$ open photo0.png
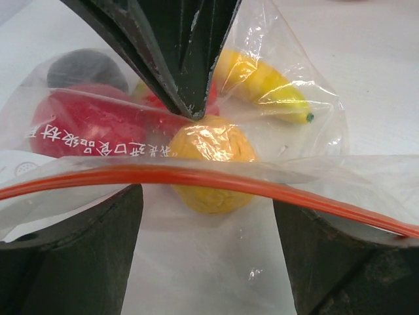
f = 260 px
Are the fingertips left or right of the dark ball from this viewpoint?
right
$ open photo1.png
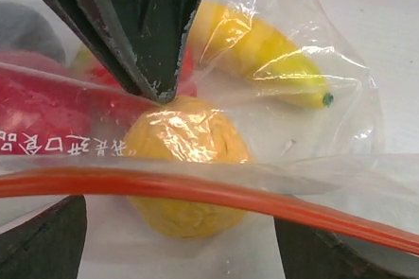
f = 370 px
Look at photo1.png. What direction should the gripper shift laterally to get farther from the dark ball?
right
